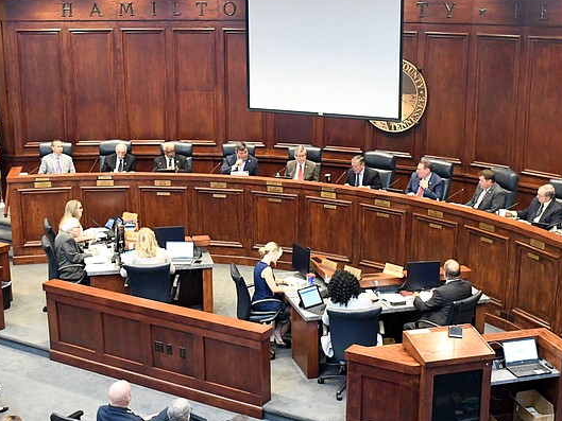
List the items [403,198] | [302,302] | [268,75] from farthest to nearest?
[268,75]
[403,198]
[302,302]

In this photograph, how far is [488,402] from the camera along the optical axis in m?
7.42

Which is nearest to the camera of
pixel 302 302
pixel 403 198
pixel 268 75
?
pixel 302 302

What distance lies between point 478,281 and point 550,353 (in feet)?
7.88

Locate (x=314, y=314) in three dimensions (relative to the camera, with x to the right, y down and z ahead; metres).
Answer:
(0.32, 0.98, 8.53)

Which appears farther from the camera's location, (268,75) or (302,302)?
(268,75)

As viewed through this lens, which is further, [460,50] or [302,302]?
[460,50]

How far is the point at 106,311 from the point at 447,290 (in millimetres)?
3285

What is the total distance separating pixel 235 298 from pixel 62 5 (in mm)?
5662

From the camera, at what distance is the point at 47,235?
33.9 feet

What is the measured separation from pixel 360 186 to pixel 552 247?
3301 mm

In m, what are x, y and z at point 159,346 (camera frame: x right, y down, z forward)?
(-1.14, 1.28, 8.59)

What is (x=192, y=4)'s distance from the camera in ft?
44.4

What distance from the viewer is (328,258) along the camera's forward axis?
37.5 feet

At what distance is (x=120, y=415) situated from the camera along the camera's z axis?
6.52 meters

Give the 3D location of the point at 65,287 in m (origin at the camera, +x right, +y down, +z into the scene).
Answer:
(-2.15, 0.77, 9.12)

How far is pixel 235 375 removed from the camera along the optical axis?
8145mm

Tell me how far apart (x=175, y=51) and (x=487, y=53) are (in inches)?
184

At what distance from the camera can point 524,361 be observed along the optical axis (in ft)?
25.2

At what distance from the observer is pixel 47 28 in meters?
13.7

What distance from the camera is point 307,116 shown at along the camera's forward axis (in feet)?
42.8

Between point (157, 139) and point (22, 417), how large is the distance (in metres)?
6.62
